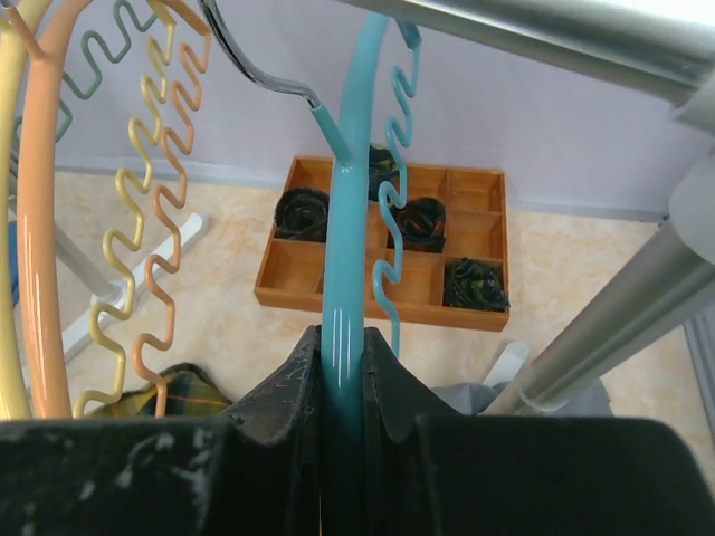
What is the depth value of the point at (278,174)? (Unit: mm) Use a full sentence.
=> The range from the camera to the point at (278,174) is 778 mm.
Which is closer to the camera if you compare the point at (610,306) and the point at (242,120)? Use a full sentence.
=> Of the point at (610,306) and the point at (242,120), the shallower in depth is the point at (610,306).
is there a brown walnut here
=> nope
